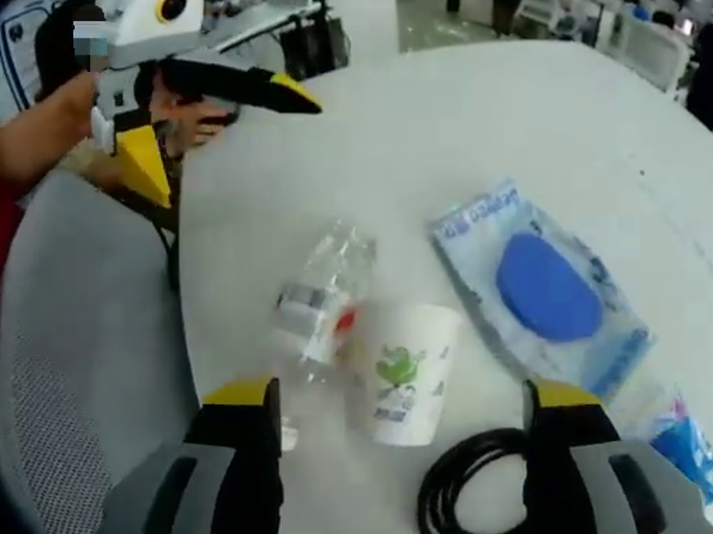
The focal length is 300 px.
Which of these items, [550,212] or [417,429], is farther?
[550,212]

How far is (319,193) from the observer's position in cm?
31.9

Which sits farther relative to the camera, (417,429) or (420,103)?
(420,103)

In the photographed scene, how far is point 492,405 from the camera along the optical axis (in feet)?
0.595

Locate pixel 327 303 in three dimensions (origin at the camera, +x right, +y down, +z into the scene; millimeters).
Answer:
(-19, 23, 191)

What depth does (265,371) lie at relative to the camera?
225mm

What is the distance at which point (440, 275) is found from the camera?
24.3 cm

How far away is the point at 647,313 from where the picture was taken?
177 millimetres

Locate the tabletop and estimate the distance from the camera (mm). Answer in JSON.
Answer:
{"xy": [533, 131], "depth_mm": 327}

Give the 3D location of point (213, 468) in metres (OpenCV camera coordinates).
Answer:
(-0.039, 0.052, 0.059)

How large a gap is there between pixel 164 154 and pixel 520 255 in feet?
1.942

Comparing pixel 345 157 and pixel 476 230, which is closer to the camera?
pixel 476 230

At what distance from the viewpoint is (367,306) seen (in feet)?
0.583

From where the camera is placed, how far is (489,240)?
0.244 meters

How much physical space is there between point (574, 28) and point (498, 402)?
330.0cm

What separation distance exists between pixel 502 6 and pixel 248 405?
3.805 meters

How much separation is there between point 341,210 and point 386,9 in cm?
191.2

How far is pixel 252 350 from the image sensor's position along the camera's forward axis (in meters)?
0.236
